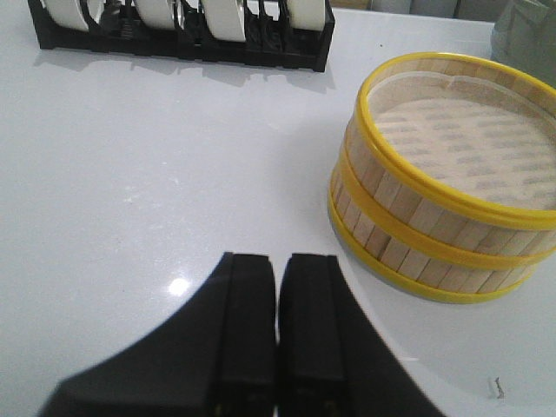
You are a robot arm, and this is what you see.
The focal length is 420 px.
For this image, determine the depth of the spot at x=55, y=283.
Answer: ~14.0 in.
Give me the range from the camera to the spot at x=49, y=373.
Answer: ~12.1 in.
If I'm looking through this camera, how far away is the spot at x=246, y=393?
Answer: ~2.8 in.
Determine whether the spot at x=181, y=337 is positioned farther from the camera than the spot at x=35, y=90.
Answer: No.
